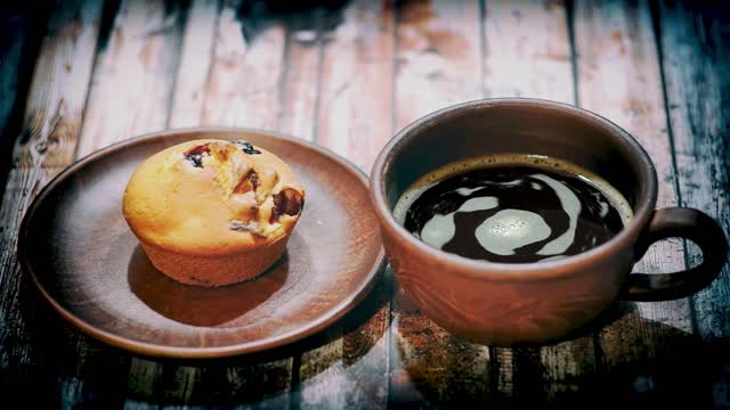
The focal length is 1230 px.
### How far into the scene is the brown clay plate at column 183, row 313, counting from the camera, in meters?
about 0.479 m

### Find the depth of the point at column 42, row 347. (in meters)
about 0.483 m

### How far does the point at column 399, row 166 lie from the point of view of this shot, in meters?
about 0.479 m

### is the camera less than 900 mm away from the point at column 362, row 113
yes

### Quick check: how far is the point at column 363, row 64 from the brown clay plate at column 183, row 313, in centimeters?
about 20.8 cm

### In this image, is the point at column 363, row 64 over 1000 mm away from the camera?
no

